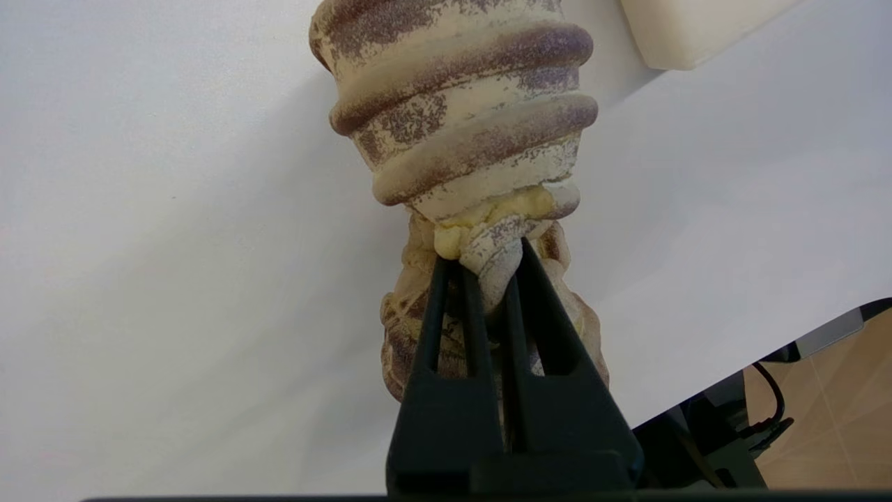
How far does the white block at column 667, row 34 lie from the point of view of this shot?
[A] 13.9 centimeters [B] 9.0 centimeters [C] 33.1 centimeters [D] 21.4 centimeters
A
